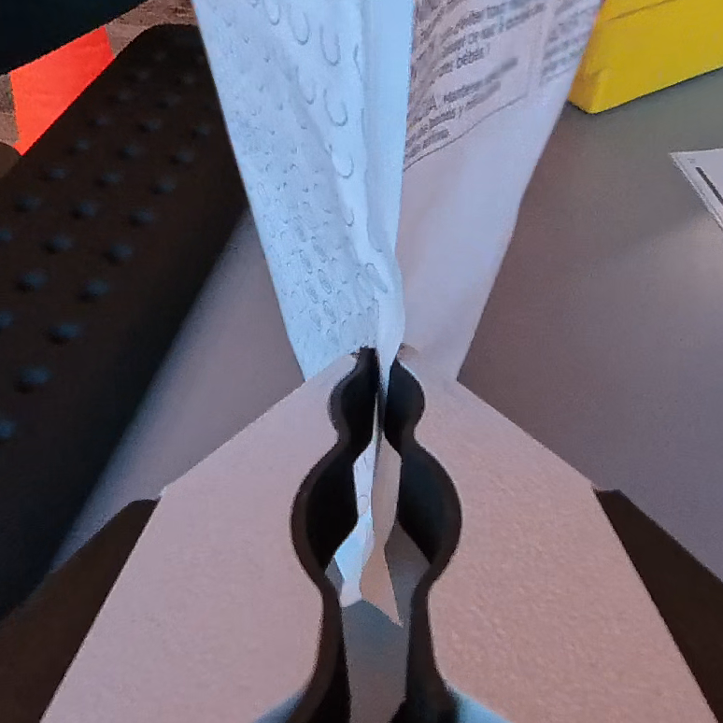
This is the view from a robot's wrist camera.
In this photo, does the point at (317, 700) lie less than 10 centimetres from the point the shot was taken from? Yes or no?
yes
What's the 3D distance the point at (692, 10) to the point at (15, 412)? A rough figure will do. Say it as you would aloud.
thirty-five centimetres
Looking at this photo, what's the depth of the point at (257, 192)? A rough figure will do. Say it as you would aloud.
sixteen centimetres
Give the depth of the point at (310, 520) relative to the camera. A rough figure will do. Say it as you would aloud.
ten centimetres
